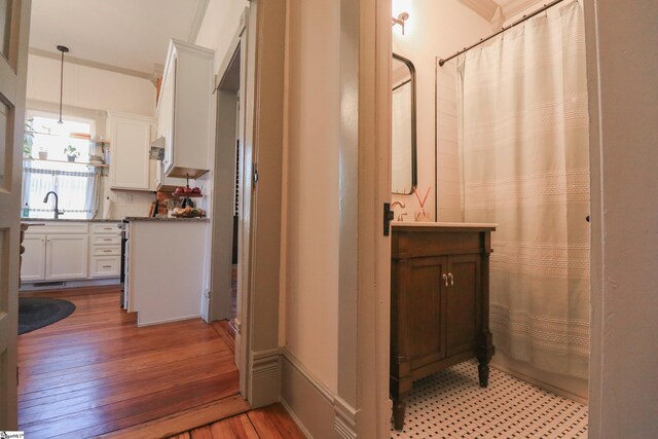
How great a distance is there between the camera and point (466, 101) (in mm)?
1986

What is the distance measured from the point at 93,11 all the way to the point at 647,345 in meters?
4.98

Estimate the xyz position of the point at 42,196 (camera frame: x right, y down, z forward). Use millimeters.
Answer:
(-4118, -325, 4008)

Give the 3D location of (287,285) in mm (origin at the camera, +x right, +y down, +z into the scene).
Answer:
(-203, 320, 1355)

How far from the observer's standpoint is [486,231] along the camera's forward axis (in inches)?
60.2

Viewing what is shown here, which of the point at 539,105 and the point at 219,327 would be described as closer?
the point at 539,105

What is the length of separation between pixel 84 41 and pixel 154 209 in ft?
8.43

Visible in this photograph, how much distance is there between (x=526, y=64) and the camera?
1.69 meters

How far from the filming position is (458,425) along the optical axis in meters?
1.23

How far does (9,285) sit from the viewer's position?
85 centimetres

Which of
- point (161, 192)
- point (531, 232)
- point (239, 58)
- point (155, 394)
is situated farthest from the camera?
point (161, 192)

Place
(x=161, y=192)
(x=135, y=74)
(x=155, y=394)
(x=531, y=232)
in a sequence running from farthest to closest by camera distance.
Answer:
(x=135, y=74)
(x=161, y=192)
(x=531, y=232)
(x=155, y=394)

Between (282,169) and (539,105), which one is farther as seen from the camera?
(539,105)

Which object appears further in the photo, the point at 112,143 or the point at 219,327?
the point at 112,143

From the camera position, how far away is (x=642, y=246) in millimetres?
322

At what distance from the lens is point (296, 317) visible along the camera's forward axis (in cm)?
126

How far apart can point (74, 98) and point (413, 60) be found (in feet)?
16.4

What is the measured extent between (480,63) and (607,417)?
2.16 m

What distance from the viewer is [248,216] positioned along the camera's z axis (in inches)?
54.0

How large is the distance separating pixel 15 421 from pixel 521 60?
2.83 meters

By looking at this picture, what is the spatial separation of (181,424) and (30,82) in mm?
5206

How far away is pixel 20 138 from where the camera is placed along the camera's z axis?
0.90 m

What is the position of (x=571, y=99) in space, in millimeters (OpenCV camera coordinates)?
(1304, -648, 1501)
